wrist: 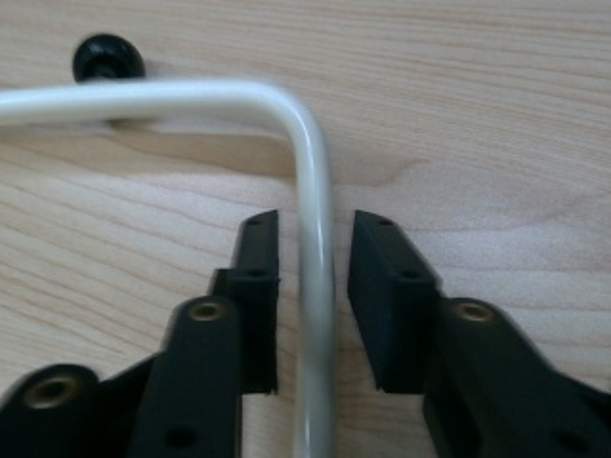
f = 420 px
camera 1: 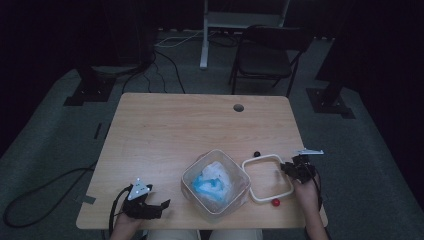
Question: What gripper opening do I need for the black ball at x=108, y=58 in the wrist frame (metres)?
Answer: 0.014m.

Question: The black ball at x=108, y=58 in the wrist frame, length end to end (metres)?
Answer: 0.021m.

